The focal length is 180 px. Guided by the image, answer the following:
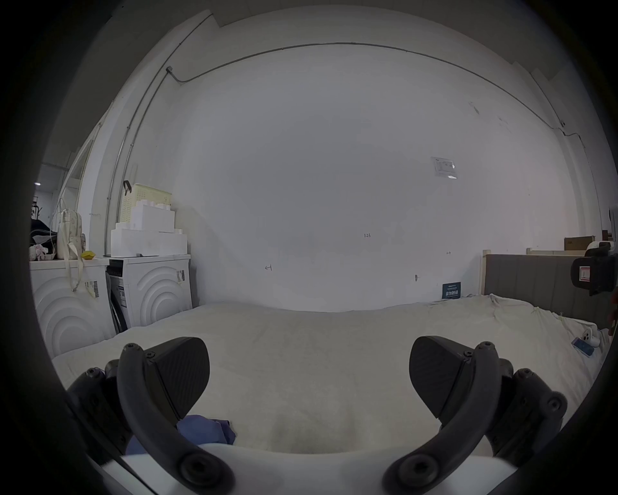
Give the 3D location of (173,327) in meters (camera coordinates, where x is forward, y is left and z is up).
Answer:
(0.642, 0.636, -0.370)

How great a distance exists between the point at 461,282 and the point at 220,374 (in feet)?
4.968

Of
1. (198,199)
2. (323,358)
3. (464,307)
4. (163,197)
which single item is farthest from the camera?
(198,199)

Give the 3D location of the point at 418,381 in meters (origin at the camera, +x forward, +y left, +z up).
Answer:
(0.065, -0.055, -0.067)

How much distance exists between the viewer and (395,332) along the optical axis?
68.6 centimetres

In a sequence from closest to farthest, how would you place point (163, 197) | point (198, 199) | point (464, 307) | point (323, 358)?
point (323, 358) → point (464, 307) → point (163, 197) → point (198, 199)

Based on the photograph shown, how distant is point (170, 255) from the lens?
39.59 inches

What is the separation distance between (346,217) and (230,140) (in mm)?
1138

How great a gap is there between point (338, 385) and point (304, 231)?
36.07 inches

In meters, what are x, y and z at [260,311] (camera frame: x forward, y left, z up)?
(1.034, 0.295, -0.384)

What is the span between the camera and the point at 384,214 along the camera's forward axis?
1.112 meters

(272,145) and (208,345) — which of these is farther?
(272,145)

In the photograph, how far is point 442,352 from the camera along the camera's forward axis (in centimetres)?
5.7

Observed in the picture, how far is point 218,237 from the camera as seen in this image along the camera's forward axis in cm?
125.3

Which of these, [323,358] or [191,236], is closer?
[323,358]

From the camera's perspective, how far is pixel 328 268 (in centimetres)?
114.6

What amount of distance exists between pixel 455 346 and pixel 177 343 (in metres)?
0.121

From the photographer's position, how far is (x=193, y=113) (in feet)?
4.353

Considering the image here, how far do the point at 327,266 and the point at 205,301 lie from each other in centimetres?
99.0

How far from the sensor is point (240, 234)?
1229 mm

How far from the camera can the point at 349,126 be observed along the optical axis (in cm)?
114.1

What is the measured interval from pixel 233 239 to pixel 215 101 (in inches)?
58.69
